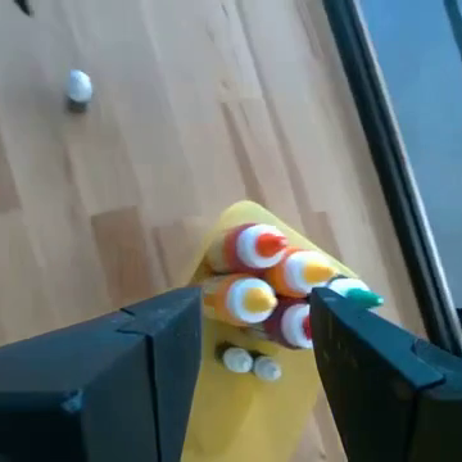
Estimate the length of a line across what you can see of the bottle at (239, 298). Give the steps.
Real span ≈ 3.1 cm
Opposite edges: (237, 275), (242, 325)
Span in the image = √((242 − 237)² + (325 − 275)²) = 50 px
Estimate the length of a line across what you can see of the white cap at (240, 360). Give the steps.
Real span ≈ 2.4 cm
Opposite edges: (222, 356), (252, 363)
Span in the image = √((252 − 222)² + (363 − 356)²) = 31 px
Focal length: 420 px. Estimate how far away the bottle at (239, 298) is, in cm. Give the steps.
Distance = focal length × real span ÷ span in the image = 420 × 3.1 ÷ 50 = 26.0 cm
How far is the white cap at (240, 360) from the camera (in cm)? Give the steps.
Distance = focal length × real span ÷ span in the image = 420 × 2.4 ÷ 31 = 32.5 cm
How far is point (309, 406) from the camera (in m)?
0.37
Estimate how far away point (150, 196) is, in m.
0.34
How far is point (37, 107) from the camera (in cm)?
32.3
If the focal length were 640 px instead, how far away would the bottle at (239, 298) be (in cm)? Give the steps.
Distance = focal length × real span ÷ span in the image = 640 × 3.1 ÷ 50 = 39.7 cm
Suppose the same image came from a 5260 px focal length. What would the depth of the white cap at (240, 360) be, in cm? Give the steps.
Distance = focal length × real span ÷ span in the image = 5260 × 2.4 ÷ 31 = 407.2 cm
